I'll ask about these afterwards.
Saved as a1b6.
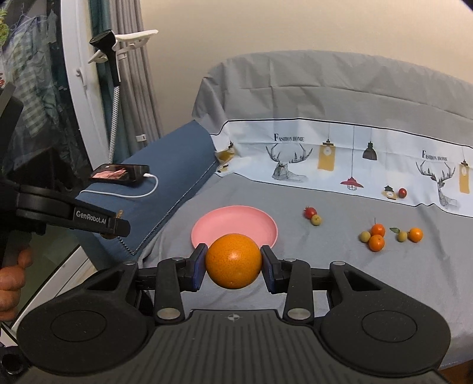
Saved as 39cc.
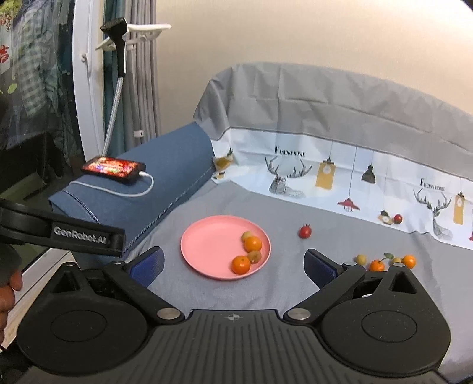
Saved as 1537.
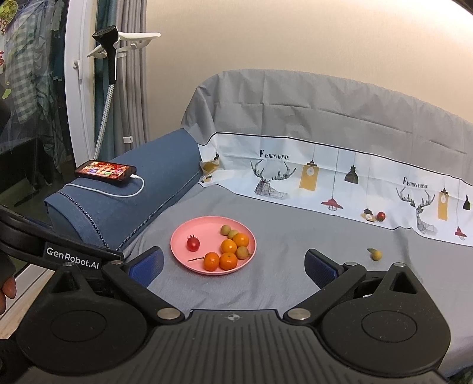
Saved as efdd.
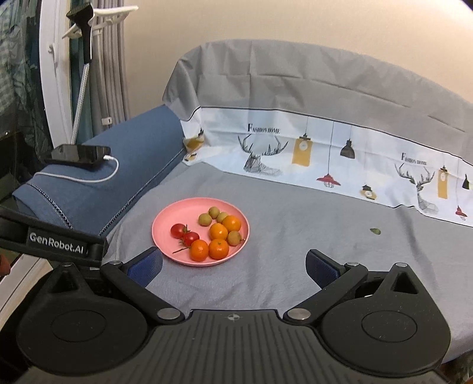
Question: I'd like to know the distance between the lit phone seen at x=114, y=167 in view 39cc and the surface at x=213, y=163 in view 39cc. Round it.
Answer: Looks like 41 centimetres.

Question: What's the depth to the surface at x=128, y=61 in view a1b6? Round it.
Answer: 85 centimetres.

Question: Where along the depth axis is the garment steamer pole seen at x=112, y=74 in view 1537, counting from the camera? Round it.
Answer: Looks like 71 centimetres.

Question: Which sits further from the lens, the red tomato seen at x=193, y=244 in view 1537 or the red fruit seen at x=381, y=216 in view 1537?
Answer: The red fruit sits farther back.

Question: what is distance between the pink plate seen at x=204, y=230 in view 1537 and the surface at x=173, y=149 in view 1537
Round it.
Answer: Around 31 centimetres.

